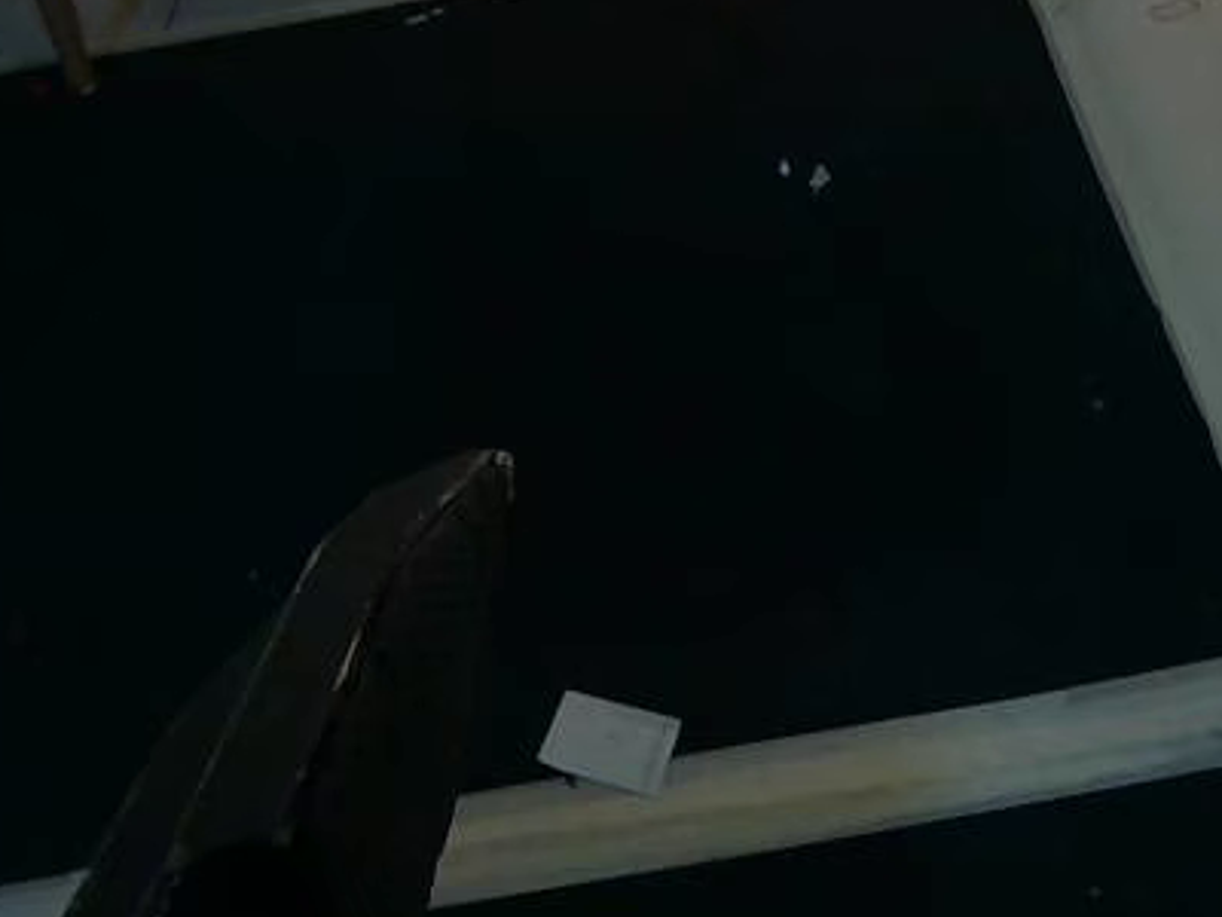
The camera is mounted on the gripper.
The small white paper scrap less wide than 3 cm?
no

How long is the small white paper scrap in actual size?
approx. 8.6 cm

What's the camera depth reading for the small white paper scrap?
approx. 83.9 cm

